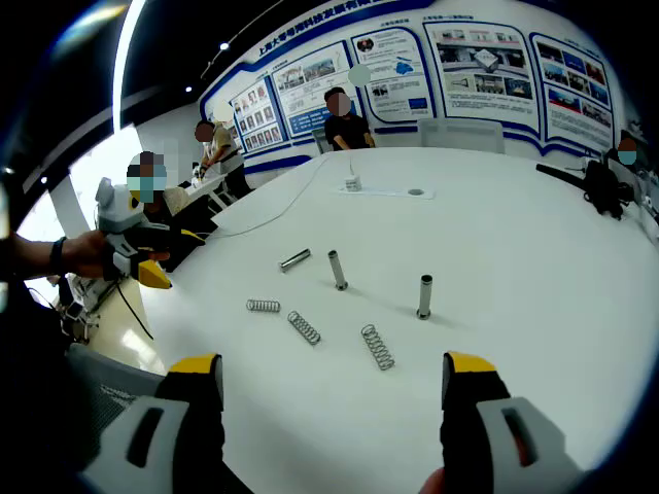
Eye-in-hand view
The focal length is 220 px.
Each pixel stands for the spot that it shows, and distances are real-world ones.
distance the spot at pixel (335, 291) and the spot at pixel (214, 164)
2.486 m.
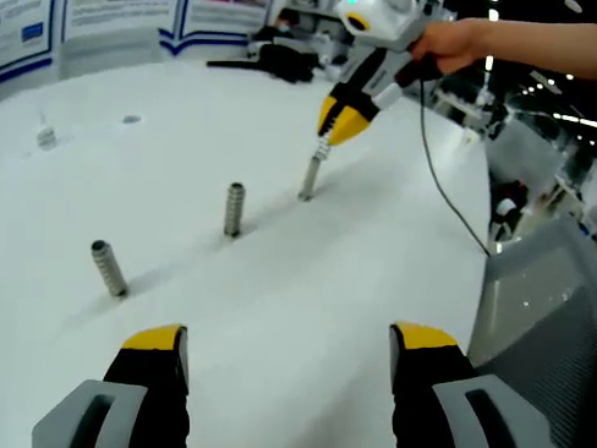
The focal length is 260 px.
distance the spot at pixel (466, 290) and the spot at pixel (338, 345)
0.197 m.
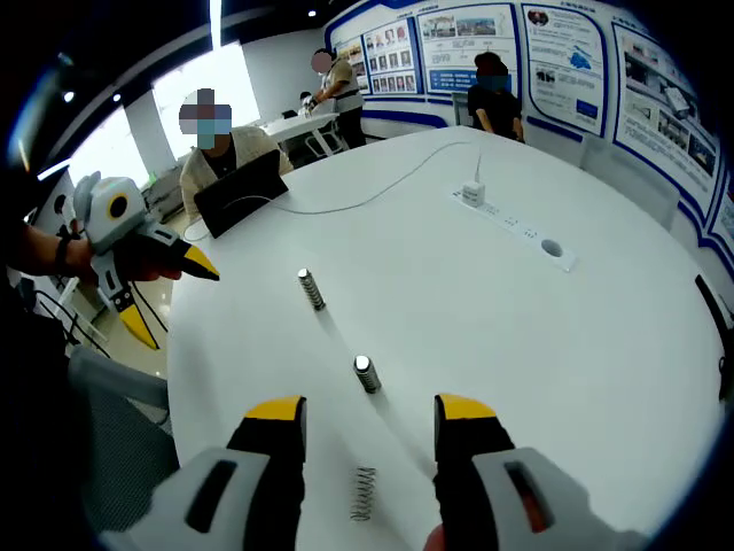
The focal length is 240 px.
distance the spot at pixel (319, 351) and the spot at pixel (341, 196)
0.348 m.
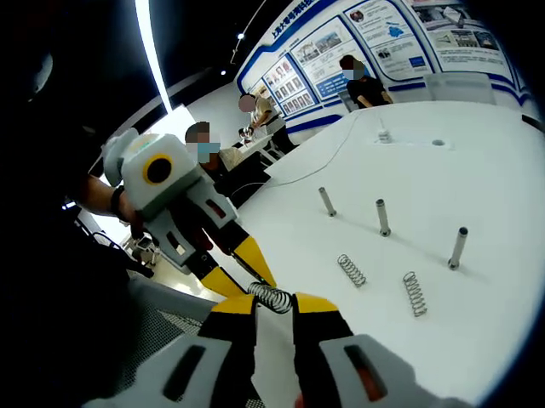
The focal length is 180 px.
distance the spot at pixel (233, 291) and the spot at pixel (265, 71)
4.009 m.
